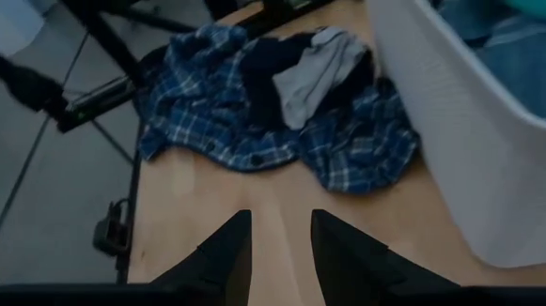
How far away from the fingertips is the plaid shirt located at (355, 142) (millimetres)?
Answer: 330 millimetres
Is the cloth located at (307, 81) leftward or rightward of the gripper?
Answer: right
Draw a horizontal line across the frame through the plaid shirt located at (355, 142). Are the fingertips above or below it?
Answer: below
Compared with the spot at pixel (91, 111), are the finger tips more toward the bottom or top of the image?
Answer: bottom
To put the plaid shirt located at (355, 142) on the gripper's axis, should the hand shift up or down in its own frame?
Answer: down
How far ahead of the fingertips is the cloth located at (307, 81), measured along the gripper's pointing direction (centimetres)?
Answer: 34.2 centimetres
